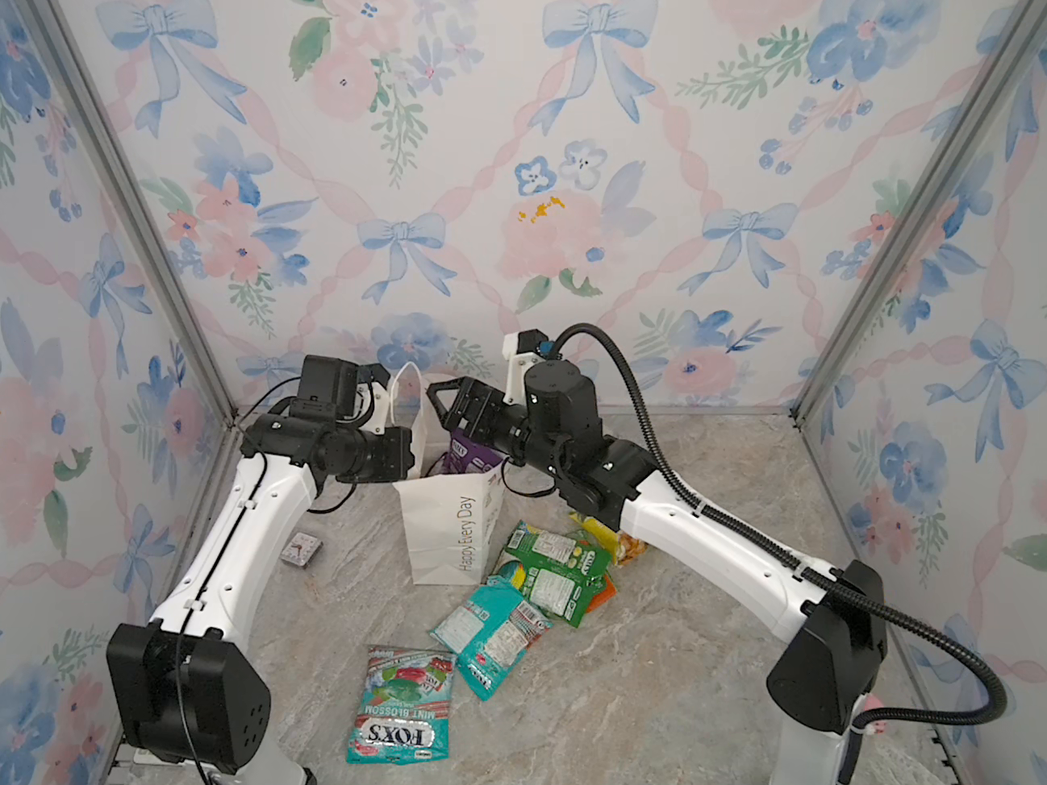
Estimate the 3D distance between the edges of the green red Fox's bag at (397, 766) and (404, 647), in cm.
15.6
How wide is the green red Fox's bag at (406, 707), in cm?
13.4
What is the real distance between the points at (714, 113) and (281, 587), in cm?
96.1
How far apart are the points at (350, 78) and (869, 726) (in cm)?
96.0
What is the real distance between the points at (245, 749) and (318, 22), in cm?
84.2
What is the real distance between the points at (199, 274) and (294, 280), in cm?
16.1
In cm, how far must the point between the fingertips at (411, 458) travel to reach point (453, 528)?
11.4
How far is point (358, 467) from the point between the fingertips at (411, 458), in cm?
14.4
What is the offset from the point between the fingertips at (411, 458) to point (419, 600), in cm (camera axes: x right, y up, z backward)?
-0.4, -22.3, -13.6
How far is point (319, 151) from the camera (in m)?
0.887
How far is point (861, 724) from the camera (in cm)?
53.8
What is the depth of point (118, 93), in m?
0.813
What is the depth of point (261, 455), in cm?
55.2
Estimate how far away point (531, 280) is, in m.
1.046
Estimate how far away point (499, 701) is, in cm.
87.0
